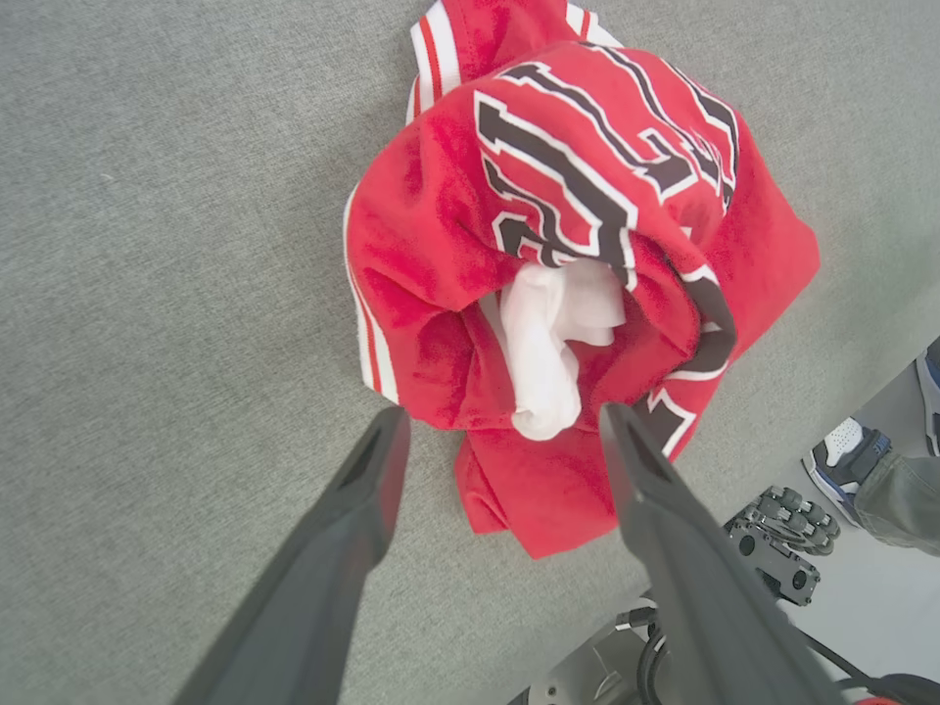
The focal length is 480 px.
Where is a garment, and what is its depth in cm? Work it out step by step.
Pixel: (415, 294)
Edge pixels: (383, 151), (709, 400)
Apparent size = sqrt((709 - 383)^2 + (400 - 151)^2) = 410 px
True size ≈ 12.4 cm
Depth = focal length * true size / apparent size = 480 * 12.4 / 410 = 14.5 cm
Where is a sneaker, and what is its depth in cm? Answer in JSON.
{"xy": [844, 447], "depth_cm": 75.7}
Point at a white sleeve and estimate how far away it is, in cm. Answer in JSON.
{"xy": [553, 333], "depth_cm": 14.5}
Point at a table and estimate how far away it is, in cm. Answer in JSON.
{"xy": [84, 294], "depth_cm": 16.3}
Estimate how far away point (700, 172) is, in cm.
12.9
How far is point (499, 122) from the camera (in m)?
0.125
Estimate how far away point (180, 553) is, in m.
0.175
